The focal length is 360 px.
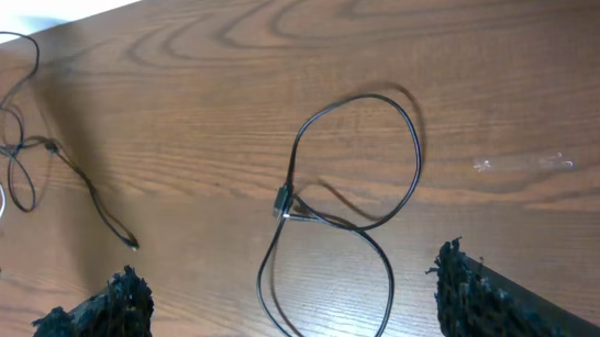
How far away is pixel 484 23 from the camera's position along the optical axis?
1.297 ft

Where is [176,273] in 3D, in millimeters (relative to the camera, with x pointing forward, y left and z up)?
(525, 185, -158)

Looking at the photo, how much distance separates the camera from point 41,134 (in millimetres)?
703

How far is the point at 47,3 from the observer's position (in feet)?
2.106

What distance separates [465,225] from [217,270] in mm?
322

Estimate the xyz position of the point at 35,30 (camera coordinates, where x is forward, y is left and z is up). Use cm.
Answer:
(74.3, 58.3, 30.6)

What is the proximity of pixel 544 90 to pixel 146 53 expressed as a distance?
575 millimetres

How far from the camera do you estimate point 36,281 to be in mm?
658

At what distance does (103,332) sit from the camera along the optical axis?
0.243 ft

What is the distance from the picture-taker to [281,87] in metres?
0.487

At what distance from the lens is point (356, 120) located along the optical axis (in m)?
0.441

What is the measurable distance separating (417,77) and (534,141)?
13.6 centimetres

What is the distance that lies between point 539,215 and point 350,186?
190 mm

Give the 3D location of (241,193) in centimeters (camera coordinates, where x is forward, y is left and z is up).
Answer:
(49.5, 8.2, -3.5)

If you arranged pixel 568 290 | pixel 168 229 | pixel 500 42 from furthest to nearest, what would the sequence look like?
1. pixel 168 229
2. pixel 500 42
3. pixel 568 290

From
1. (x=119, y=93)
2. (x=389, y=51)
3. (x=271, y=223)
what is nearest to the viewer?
(x=389, y=51)

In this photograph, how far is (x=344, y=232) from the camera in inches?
16.99

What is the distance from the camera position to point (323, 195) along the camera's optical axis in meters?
0.447

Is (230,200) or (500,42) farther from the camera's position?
(230,200)

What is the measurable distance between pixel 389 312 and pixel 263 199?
0.673ft

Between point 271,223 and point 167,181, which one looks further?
point 167,181

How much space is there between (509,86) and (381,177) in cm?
16.1

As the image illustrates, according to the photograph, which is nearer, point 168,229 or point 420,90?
point 420,90
